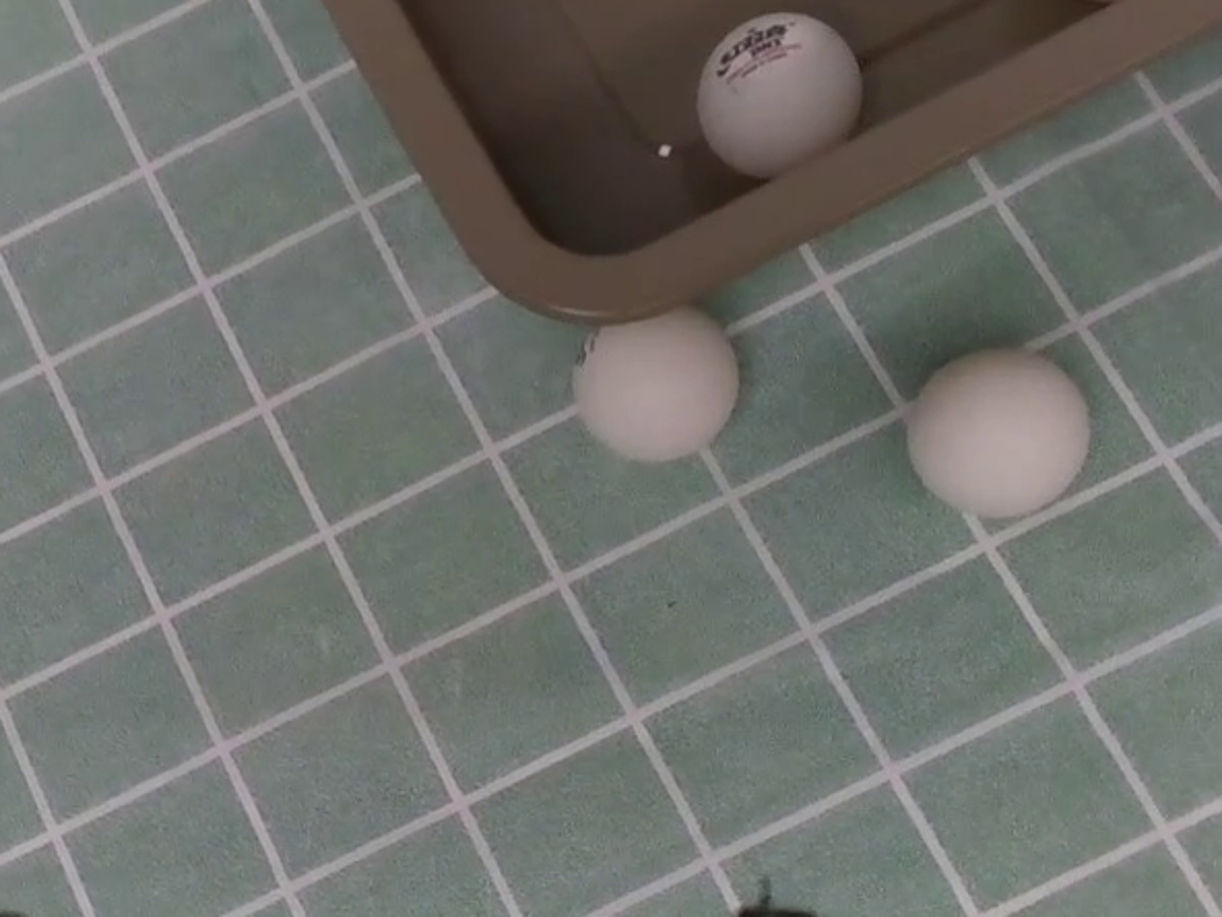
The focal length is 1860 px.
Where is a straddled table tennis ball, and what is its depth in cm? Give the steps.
Location: (1002, 414)
Edges: (909, 433), (1088, 433)
Span in pixels = 1088 - 909 = 179 px
Physical span ≈ 4.0 cm
Depth = focal length * physical span / span in pixels = 1860 * 4.0 / 179 = 41.6 cm
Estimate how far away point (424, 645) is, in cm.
47.2
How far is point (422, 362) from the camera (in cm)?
49.1
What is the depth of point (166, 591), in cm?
48.5
